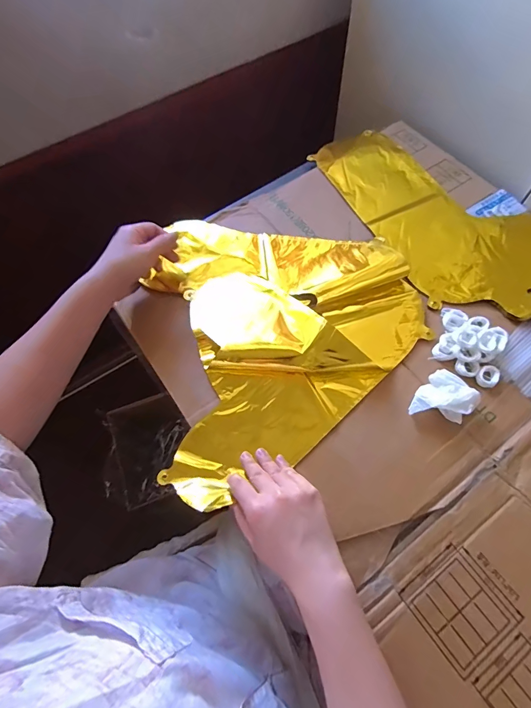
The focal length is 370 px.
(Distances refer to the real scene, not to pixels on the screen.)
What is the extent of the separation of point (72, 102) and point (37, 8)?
16.5 cm

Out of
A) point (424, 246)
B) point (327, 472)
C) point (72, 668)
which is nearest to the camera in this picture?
point (72, 668)

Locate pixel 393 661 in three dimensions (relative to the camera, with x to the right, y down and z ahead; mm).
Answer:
(117, 283, 336)

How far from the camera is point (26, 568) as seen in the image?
0.31 meters

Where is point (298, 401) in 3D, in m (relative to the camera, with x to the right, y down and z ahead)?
(0.039, 0.056, 0.432)

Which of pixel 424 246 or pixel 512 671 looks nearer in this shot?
pixel 512 671

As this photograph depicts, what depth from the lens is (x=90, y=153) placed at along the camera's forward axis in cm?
74.8

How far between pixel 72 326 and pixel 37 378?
6.5cm

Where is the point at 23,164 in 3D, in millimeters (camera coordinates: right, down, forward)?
(-456, -357, 691)

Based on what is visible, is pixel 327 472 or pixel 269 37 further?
pixel 269 37

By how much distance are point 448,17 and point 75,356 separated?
0.79m

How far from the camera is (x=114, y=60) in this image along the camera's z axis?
28.63 inches

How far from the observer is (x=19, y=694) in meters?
0.20

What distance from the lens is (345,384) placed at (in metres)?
0.44

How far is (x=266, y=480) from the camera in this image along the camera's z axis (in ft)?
1.18

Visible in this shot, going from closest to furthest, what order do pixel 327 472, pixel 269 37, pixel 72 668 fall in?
pixel 72 668, pixel 327 472, pixel 269 37

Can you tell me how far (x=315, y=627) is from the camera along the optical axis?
0.30m

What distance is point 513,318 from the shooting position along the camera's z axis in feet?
1.53

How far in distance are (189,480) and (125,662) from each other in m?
0.17

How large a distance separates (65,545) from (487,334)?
0.85 m

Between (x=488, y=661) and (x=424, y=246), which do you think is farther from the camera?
(x=424, y=246)

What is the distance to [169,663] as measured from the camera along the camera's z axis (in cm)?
26.6

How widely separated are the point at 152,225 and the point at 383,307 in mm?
313
